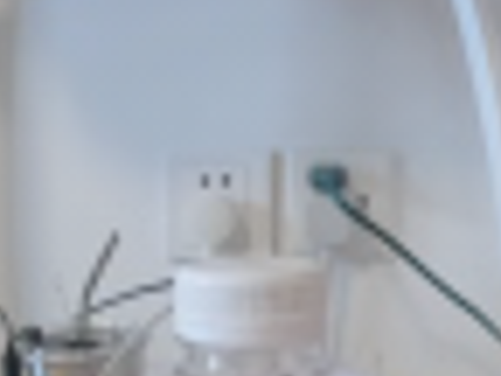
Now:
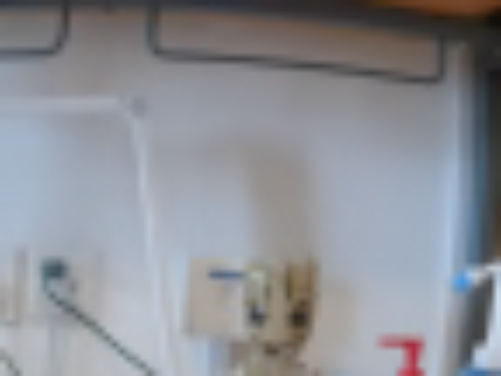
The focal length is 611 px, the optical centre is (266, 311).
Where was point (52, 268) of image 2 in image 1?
[327, 177]
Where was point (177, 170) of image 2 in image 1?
[496, 34]
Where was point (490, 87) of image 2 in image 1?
out of view
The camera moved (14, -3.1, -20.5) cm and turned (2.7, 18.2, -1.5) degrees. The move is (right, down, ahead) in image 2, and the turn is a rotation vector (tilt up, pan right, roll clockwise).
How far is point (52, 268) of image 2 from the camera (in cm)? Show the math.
In image 1: (327, 177)
Lens distortion: too large to triangulate
Depth ≈ 62.8 cm
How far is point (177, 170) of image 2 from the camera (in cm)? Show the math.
In image 1: (496, 34)
Lens distortion: too large to triangulate
Depth ≈ 64.9 cm
